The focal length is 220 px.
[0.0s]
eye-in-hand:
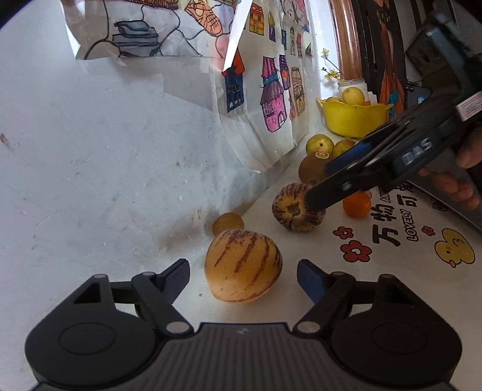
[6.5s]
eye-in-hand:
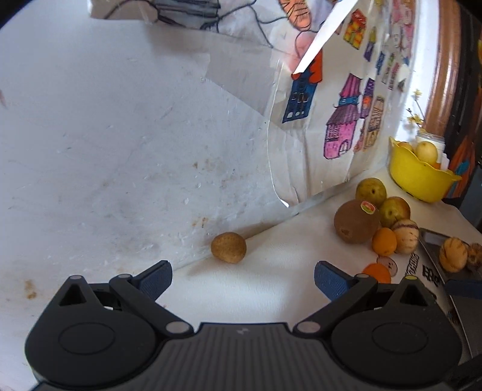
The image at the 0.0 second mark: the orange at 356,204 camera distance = 8.7 inches
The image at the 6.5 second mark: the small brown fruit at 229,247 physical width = 1.2 inches
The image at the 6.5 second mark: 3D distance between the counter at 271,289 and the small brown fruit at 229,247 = 2.0 inches
